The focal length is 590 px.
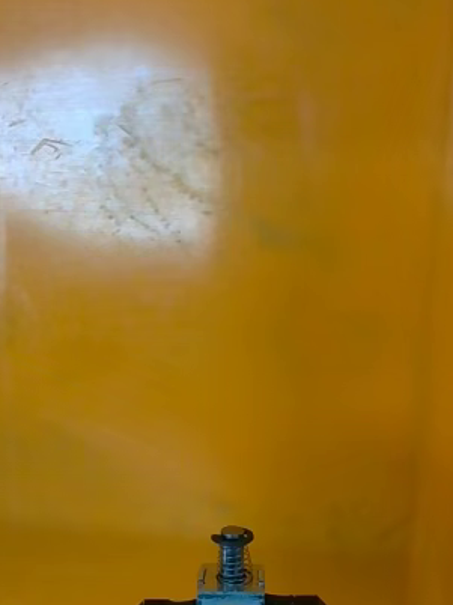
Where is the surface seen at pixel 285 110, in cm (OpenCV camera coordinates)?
(1.9, -6.1, 19.1)

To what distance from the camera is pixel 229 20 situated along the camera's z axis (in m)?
0.189

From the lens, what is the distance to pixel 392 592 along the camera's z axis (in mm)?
210

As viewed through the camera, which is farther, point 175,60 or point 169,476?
point 169,476

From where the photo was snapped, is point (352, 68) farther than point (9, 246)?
No

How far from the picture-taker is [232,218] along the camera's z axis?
0.651 ft

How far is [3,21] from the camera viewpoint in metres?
0.199

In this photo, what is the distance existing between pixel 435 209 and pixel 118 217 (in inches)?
4.10

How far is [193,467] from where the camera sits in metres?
0.214

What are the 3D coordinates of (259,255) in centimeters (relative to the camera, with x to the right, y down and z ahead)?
(1.1, -1.6, 19.9)

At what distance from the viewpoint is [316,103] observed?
18.9cm

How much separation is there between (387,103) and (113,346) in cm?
12.2

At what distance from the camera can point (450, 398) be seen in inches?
6.93

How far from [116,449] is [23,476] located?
4.0 cm

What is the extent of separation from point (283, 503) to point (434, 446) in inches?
2.29

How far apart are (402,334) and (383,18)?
98mm

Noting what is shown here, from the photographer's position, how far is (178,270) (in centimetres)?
20.3

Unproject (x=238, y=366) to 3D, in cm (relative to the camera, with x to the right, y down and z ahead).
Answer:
(0.4, 2.3, 20.6)

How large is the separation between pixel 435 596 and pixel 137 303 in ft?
0.445

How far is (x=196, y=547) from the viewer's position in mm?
219
